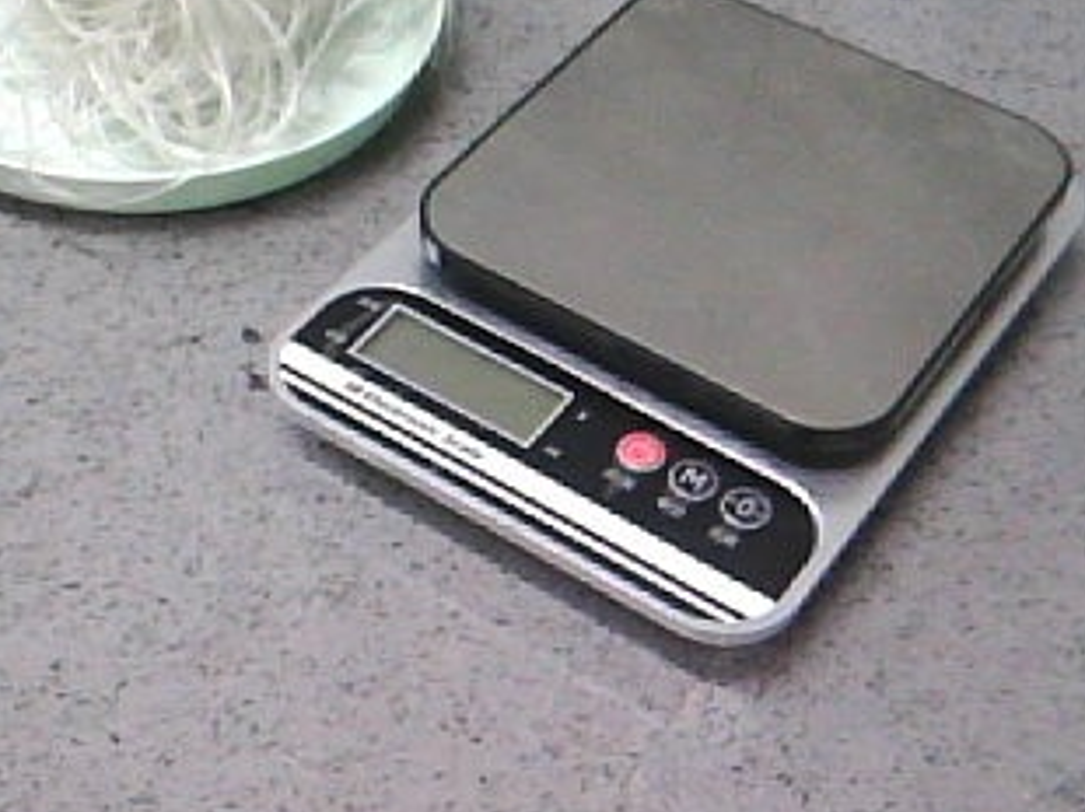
Can you estimate how wide the scale @ (663,334) actually is?

about 14.1 cm

